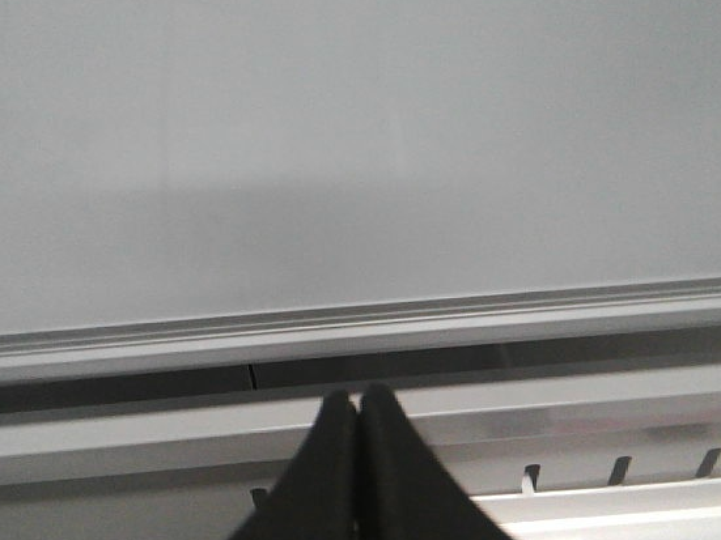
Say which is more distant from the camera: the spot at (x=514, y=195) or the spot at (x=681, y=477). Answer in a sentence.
I think the spot at (x=681, y=477).

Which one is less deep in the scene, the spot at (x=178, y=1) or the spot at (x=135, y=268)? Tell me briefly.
the spot at (x=178, y=1)

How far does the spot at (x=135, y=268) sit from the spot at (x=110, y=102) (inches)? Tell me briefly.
Around 2.3 inches, point to point.

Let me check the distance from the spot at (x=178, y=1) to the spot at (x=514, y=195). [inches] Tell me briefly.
Somewhere around 4.6 inches.

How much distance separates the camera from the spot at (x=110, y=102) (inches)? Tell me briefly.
7.0 inches from the camera.

